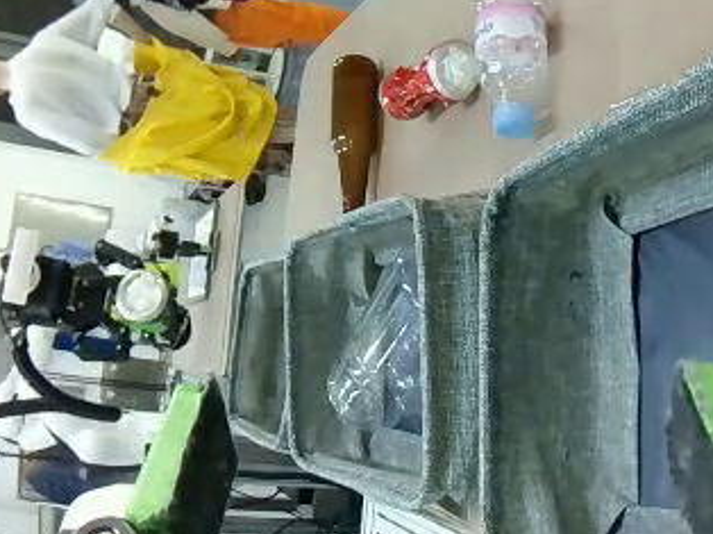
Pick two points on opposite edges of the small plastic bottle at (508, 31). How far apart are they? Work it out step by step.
True span: about 5.2 cm
Edge pixels: (474, 33), (545, 30)
Span in pixels = sqrt((545 - 474)^2 + (33 - 30)^2) = 71 px
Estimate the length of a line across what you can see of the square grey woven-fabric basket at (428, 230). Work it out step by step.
True span: about 22.9 cm
Edge pixels: (378, 498), (385, 200)
Span in pixels = sqrt((385 - 378)^2 + (498 - 200)^2) = 298 px
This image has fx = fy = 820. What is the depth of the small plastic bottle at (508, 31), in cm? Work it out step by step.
Depth = focal length * true span / span in pixels = 820 * 5.2 / 71 = 60.1 cm
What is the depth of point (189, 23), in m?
2.732
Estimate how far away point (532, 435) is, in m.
0.459
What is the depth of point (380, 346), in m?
0.796
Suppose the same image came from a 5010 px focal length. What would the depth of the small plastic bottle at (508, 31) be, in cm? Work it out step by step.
Depth = focal length * true span / span in pixels = 5010 * 5.2 / 71 = 366.9 cm
